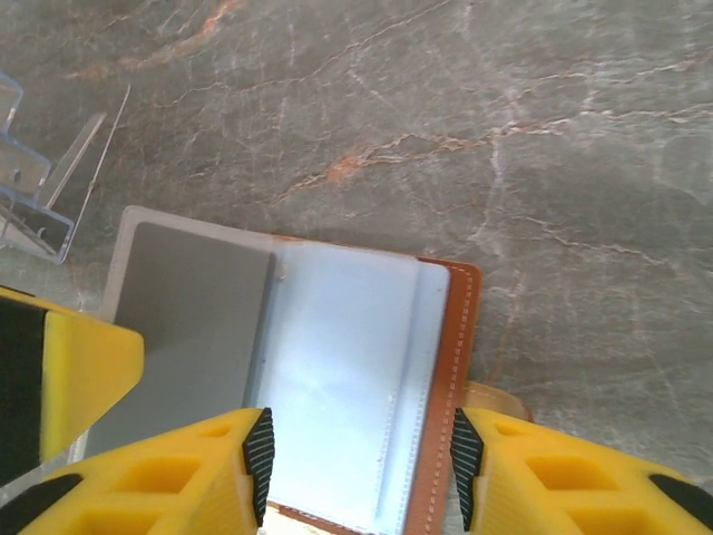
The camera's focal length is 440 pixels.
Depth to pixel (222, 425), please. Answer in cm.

That's 8 cm.

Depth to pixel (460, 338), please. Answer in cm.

That's 15 cm.

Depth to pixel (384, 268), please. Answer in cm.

That's 16 cm.

